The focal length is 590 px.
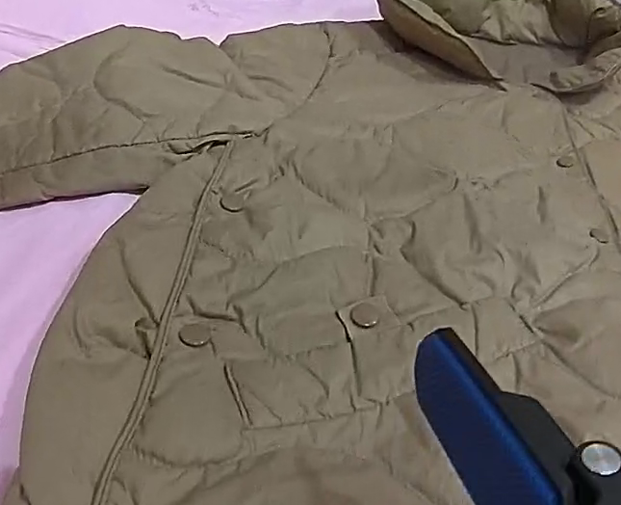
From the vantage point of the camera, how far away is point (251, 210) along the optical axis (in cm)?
31.4

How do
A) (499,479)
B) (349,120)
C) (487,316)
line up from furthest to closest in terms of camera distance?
(349,120) > (487,316) > (499,479)

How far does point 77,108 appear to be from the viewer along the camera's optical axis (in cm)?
36.6

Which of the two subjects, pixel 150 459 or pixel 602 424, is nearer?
pixel 150 459

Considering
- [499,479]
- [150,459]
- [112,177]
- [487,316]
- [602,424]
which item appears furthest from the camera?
[112,177]

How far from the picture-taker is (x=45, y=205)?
329 mm

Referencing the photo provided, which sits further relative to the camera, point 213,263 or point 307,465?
point 213,263

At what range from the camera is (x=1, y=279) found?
0.281m

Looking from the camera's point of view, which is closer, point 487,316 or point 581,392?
point 581,392

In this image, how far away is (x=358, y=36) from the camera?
1.641 ft

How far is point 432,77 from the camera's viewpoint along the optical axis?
1.519 ft

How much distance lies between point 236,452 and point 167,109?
0.807 feet

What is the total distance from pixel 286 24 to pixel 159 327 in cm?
34.9

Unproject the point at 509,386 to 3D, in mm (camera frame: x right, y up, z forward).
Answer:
(89, -60, 246)

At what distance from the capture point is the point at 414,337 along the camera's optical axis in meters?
0.263

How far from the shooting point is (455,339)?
4.38 inches

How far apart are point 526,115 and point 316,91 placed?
16.6 cm

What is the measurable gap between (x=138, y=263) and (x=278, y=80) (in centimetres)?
21.7

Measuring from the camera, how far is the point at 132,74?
1.266ft

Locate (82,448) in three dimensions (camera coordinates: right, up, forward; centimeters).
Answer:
(-7.9, -7.4, 19.7)

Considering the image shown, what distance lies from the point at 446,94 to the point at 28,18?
36.7 centimetres

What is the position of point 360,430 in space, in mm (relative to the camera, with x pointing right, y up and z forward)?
(22, -70, 227)

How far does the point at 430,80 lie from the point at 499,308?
24.4 cm
